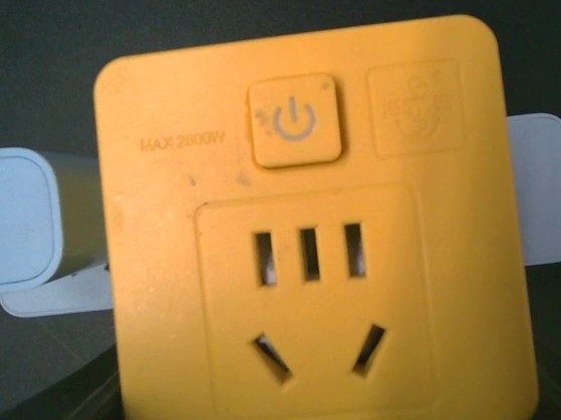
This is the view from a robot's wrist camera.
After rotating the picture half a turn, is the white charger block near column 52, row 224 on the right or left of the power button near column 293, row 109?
Right.
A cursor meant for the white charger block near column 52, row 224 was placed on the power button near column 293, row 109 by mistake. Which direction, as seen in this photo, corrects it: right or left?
Left.
